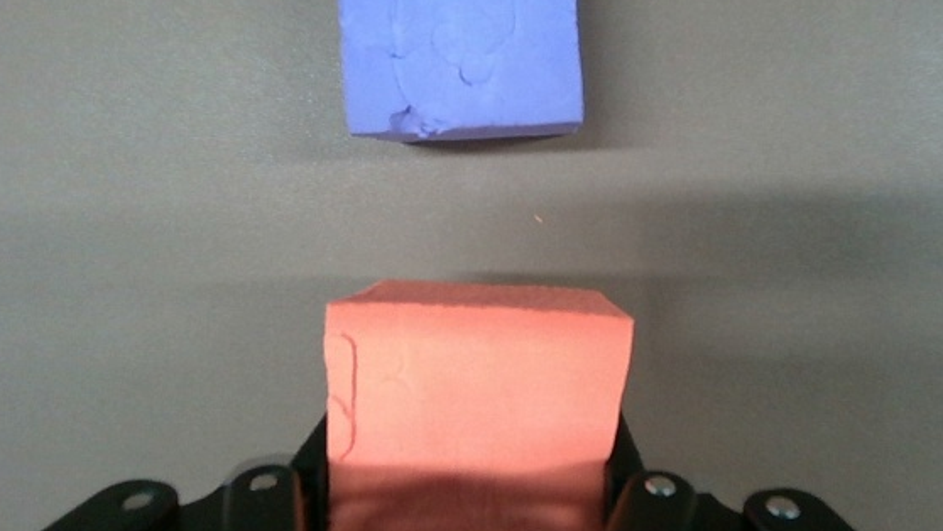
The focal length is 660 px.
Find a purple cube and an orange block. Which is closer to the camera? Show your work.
Purple cube: pixel (458, 14), depth: about 16.7 cm
Orange block: pixel (475, 423), depth: about 13.7 cm
Compare the depths: 13.7 < 16.7
Answer: orange block
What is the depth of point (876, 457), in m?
0.226
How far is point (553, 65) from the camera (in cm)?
16.7
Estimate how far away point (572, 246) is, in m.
0.228
